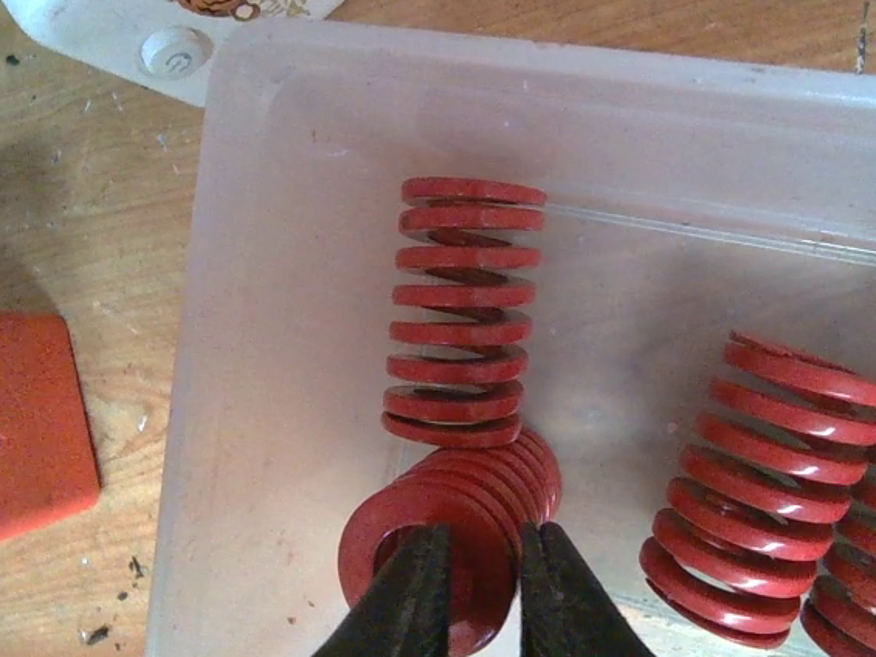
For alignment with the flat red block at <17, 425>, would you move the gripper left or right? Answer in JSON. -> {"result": "left"}
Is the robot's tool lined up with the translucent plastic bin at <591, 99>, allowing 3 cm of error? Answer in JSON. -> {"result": false}
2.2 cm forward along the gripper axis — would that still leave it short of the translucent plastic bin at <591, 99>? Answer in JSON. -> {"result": false}
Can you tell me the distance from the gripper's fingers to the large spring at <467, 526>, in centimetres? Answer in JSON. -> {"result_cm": 0.7}
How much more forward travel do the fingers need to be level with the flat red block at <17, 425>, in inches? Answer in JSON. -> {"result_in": 2.3}
